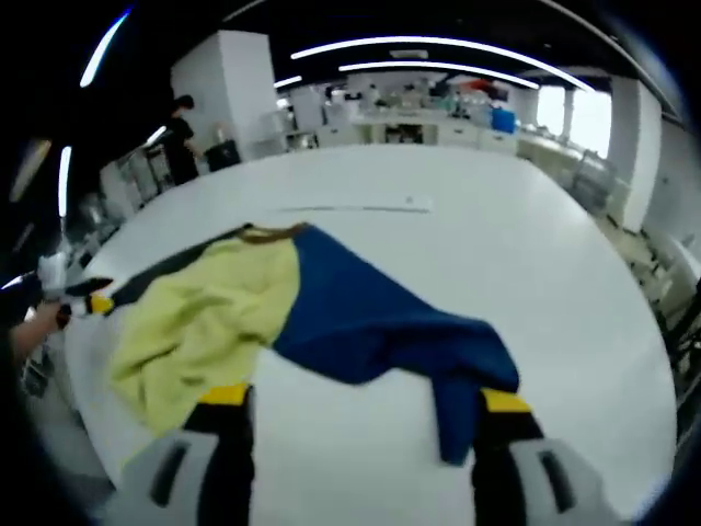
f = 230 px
Q: Report the depth value at pixel x=374, y=192. In inches, please. Return JSON.
A: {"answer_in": 17.3}
Q: Report the depth value at the blue sleeve at pixel x=385, y=319. In inches, please. Return JSON.
A: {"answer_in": 7.5}
Q: Report the depth value at pixel x=362, y=133. In inches, please. Return JSON.
A: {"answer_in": 79.9}
Q: Report the depth value at pixel x=171, y=255. In inches, please. Return JSON.
A: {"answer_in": 15.1}
Q: Report the depth value at pixel x=491, y=311. In inches, please. Return JSON.
A: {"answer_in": 8.3}
